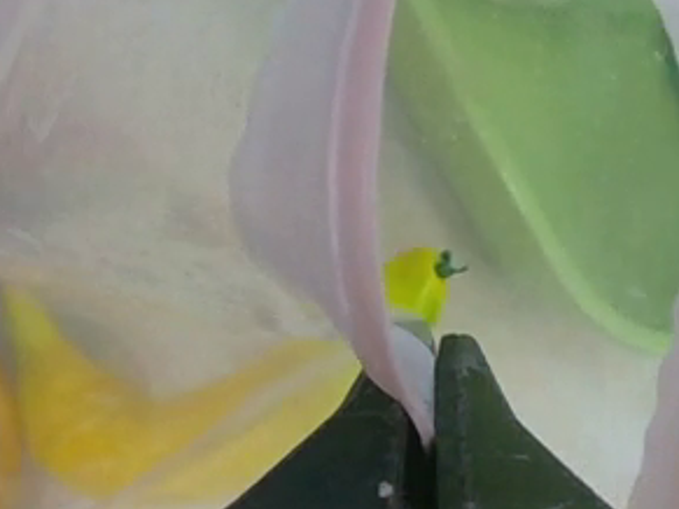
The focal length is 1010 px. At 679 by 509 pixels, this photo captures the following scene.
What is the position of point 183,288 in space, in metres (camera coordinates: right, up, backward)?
(-0.047, -0.010, -0.313)

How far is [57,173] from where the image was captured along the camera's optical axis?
0.314 meters

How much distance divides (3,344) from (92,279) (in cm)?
3.6

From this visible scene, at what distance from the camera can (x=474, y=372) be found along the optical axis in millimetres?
126

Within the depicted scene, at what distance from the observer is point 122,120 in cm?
31.9

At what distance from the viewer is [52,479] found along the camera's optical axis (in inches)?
12.50

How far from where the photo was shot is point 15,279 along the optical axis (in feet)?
1.028

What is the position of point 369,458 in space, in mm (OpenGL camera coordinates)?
(3, -19, -97)

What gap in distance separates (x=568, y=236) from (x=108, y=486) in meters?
0.228

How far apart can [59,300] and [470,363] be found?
0.212m

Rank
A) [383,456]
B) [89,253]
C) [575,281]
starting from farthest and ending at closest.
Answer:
[575,281] → [89,253] → [383,456]

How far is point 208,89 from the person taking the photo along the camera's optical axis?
326mm

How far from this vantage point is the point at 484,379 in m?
0.124

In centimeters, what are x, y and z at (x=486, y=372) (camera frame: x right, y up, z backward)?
(1.9, -1.5, -12.8)

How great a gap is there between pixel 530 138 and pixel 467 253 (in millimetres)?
62

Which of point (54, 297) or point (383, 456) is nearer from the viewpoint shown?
point (383, 456)

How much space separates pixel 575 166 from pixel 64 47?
23.3cm

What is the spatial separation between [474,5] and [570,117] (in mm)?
68

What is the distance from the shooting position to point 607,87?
455 mm

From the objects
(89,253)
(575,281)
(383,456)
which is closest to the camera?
(383,456)

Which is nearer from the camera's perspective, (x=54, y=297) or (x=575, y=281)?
(x=54, y=297)

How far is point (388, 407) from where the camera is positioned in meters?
0.113
